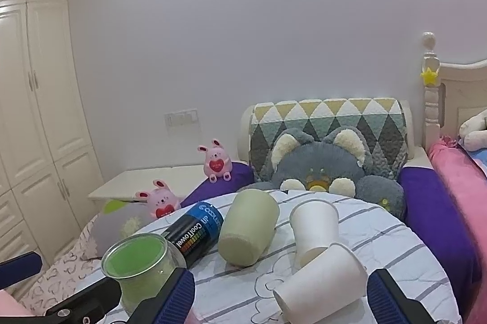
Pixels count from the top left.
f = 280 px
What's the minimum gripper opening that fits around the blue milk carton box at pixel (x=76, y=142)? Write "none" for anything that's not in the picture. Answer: none
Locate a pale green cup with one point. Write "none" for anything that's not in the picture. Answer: (x=247, y=232)
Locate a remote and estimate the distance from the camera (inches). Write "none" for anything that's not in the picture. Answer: none
